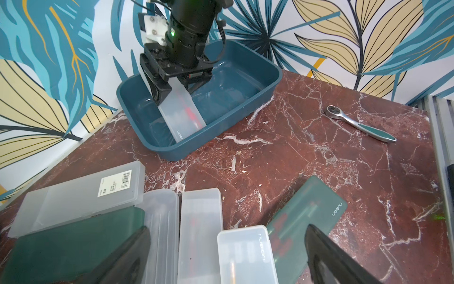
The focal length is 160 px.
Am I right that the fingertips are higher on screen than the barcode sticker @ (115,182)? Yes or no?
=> no
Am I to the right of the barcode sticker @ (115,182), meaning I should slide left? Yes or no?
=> yes
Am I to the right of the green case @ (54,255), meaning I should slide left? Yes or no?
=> yes
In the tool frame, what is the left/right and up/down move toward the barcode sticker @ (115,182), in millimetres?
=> left 196 mm; down 100 mm
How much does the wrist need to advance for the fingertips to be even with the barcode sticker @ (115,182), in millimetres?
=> 157 mm
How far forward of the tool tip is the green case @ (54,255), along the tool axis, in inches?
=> 2.9 in
